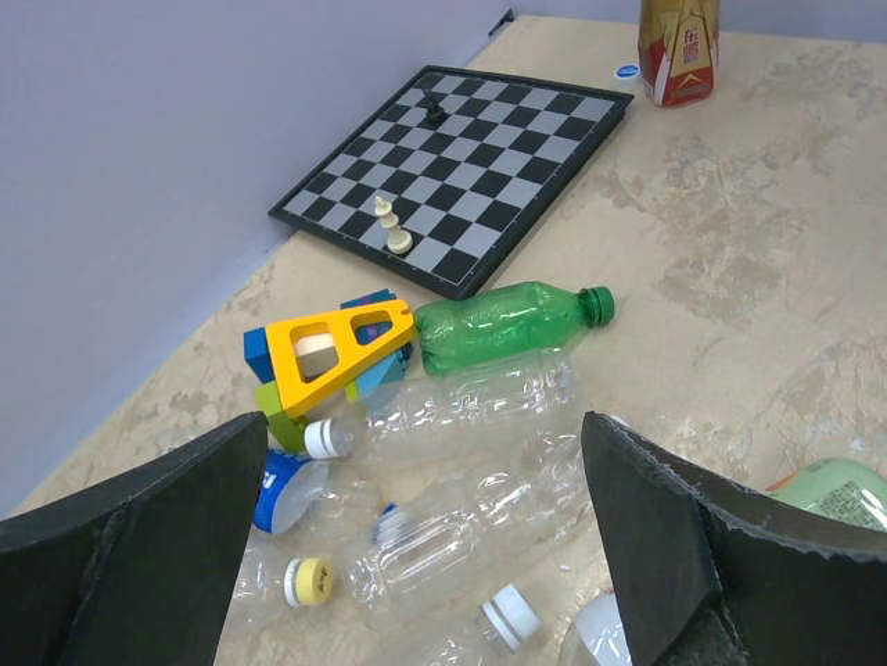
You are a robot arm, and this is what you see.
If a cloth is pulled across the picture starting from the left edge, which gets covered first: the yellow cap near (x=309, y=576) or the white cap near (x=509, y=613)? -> the yellow cap
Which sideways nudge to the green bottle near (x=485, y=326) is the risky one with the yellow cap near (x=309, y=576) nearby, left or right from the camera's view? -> left
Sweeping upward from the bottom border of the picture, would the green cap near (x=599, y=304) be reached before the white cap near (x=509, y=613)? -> no
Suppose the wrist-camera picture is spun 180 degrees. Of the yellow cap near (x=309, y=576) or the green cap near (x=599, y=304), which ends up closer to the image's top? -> the yellow cap
